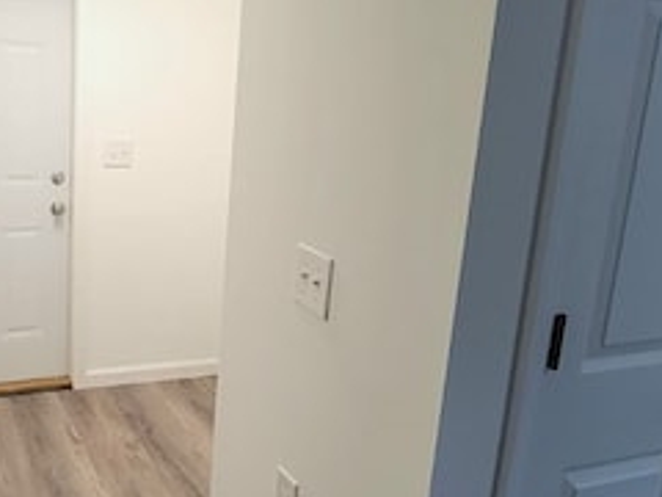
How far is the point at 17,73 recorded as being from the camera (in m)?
2.85

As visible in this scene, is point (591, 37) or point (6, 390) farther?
point (6, 390)

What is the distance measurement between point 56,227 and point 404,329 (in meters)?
2.27

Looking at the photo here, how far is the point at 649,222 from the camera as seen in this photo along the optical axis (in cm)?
145

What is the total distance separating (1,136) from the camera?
9.46 feet

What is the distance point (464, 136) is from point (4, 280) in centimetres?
253

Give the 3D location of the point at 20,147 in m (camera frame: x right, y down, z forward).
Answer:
(-1.37, -0.45, 2.94)

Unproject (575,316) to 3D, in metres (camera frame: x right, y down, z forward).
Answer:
(0.40, 0.11, 1.40)

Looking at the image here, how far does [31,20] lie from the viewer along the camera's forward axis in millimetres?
2829

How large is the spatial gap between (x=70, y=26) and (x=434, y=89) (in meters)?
2.23

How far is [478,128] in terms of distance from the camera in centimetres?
117

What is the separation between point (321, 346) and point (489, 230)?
482 mm

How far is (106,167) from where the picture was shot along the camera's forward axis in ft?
10.2

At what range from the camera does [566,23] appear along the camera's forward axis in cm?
122

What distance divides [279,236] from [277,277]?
0.10 metres

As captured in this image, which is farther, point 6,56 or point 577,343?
point 6,56

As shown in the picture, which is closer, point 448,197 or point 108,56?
point 448,197

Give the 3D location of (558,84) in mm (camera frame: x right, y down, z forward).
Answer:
(335, -259, 1243)

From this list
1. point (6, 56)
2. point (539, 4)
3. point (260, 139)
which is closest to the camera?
point (539, 4)

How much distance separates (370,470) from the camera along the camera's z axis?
1.43 meters

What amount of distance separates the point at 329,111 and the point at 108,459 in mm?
1907

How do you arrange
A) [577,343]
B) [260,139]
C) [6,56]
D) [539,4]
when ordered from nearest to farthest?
[539,4] < [577,343] < [260,139] < [6,56]

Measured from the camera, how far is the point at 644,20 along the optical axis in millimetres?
1318
